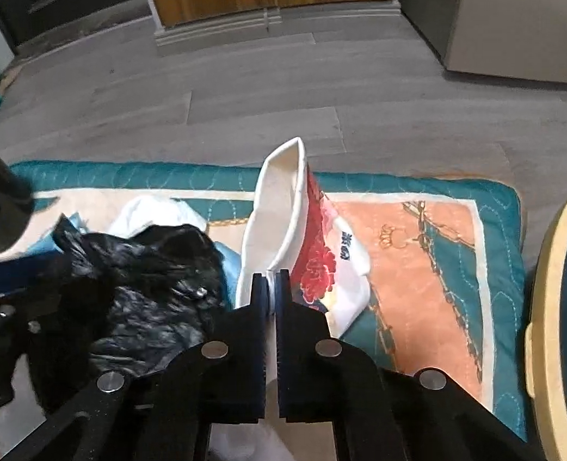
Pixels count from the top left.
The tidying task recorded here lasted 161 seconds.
Measure the straight-line distance from the spot at pixel (143, 94) to the paper noodle bowl at (299, 233). A rough figure will do.
=> 73 centimetres
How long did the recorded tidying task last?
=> The recorded tidying task lasted 161 seconds.
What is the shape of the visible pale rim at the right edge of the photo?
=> A curved arc
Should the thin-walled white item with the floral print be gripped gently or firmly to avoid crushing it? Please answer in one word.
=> Gently
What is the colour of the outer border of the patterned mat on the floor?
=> The outer border of the mat is teal.
